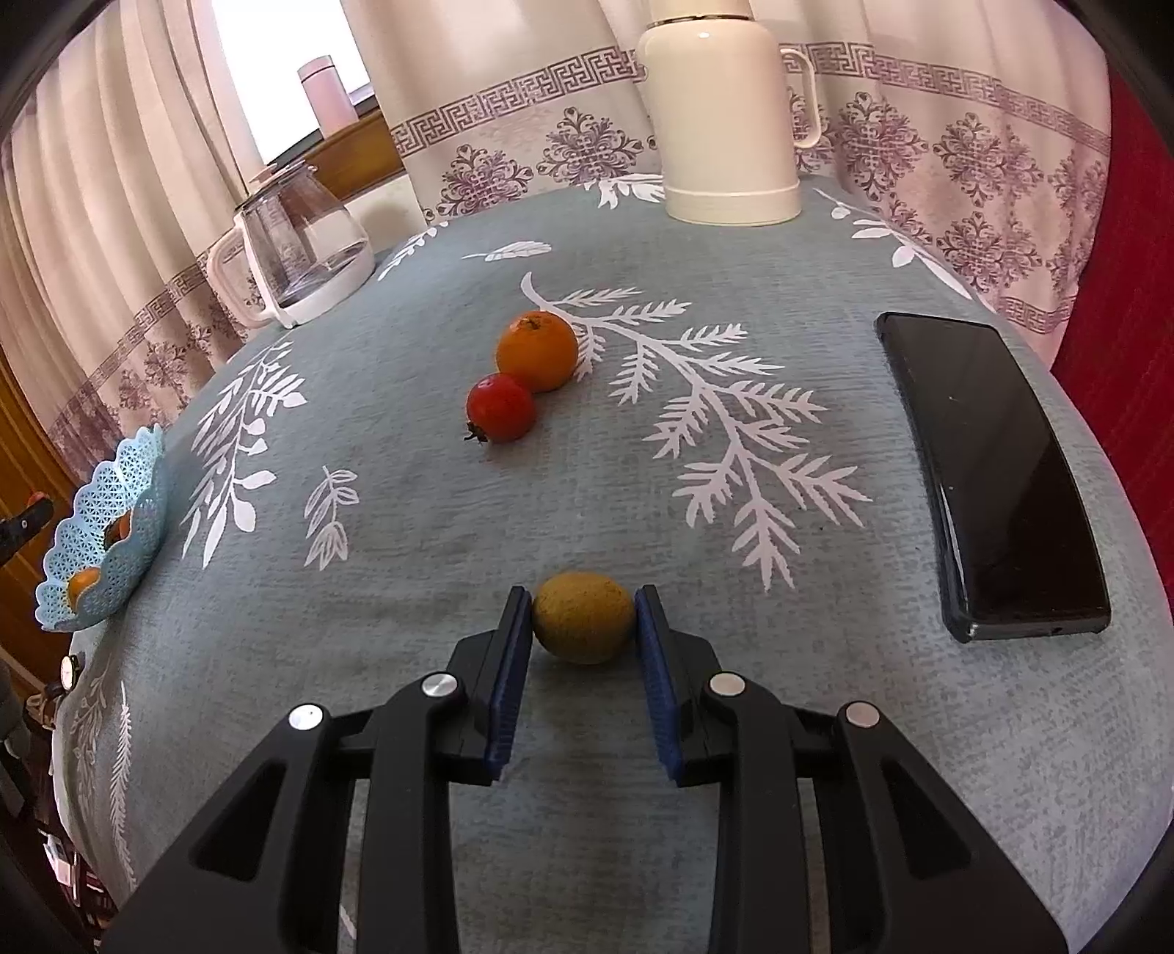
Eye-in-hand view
Query: Toward the yellow-brown kiwi-like fruit located at column 582, row 616 in the image: is the small red tomato located at column 501, row 408 moved up or down?
Result: Down
Query: Does the small red tomato located at column 501, row 408 span more than 0.7 inches in width?
Result: Yes
Query: In comparison to the yellow-brown kiwi-like fruit located at column 582, row 616, how is the small red tomato located at column 501, row 408 placed relative to the camera: farther or closer?
Result: Farther
